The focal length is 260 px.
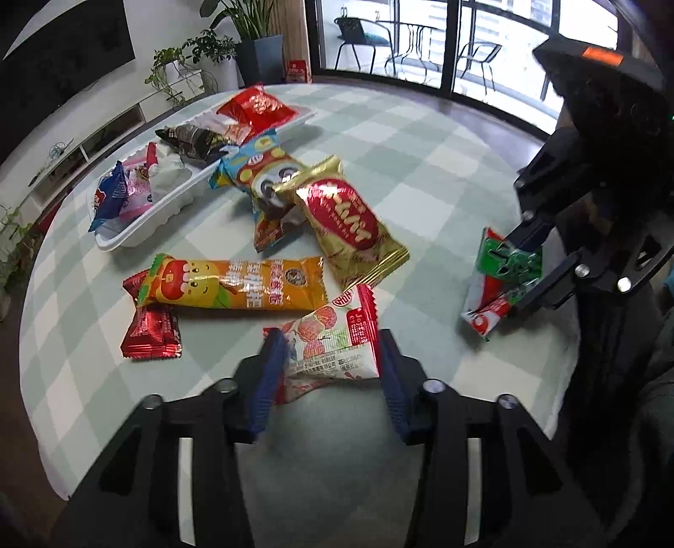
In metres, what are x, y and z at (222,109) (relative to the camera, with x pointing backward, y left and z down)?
(-0.329, 0.168, -0.253)

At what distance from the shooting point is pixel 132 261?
0.203m

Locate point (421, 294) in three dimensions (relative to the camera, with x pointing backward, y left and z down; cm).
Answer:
(-17.0, -6.4, 1.7)

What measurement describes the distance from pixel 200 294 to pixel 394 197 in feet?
0.604

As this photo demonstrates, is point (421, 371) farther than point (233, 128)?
No

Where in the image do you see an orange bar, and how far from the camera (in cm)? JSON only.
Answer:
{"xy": [236, 287], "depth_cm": 15.4}

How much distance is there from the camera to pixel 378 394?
13.4 centimetres

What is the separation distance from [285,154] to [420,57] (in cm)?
378.8

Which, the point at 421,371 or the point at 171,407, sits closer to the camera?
the point at 171,407

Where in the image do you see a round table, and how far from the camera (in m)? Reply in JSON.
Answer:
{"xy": [421, 177], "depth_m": 0.249}

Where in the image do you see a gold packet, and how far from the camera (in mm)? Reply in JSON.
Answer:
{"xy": [350, 224], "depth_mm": 168}

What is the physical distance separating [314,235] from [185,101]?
7.237ft

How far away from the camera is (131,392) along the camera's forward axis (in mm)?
132

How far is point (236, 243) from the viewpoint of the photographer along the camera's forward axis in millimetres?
207

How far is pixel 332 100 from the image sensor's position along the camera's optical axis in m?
0.406

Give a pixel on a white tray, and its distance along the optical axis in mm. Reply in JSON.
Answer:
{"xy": [139, 228], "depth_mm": 195}

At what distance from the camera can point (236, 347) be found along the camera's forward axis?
0.509 feet

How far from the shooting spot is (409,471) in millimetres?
105

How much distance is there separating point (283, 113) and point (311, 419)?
34.8 centimetres

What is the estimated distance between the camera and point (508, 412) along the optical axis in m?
0.056
